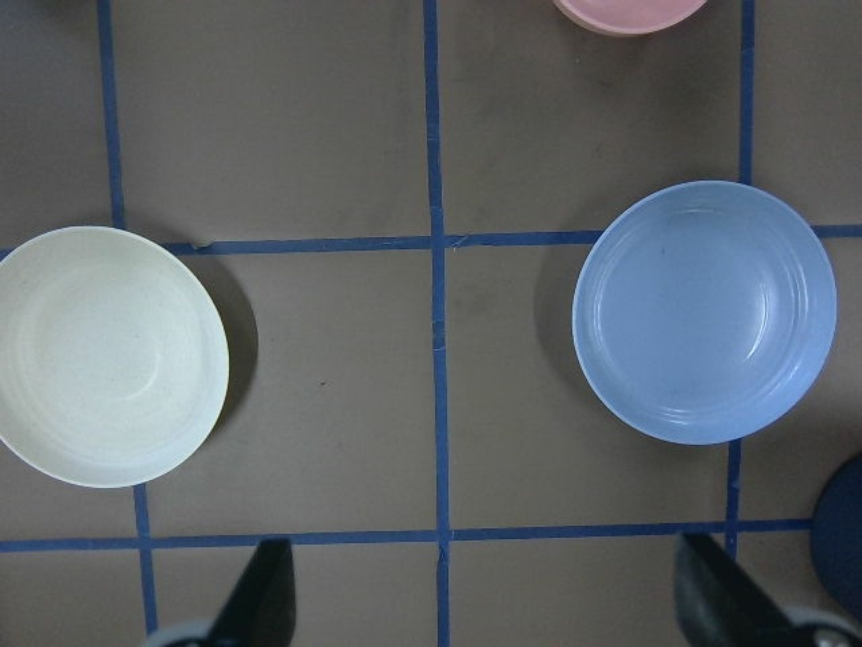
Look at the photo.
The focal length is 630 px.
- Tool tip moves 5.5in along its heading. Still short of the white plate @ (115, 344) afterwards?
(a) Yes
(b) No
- (a)
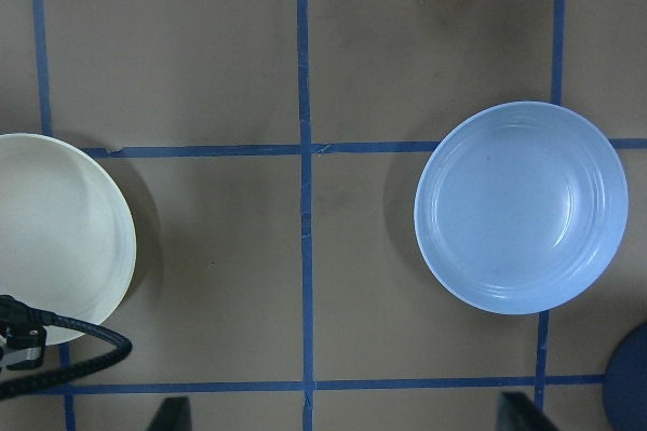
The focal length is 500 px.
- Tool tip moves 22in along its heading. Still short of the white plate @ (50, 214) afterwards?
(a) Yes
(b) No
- (b)
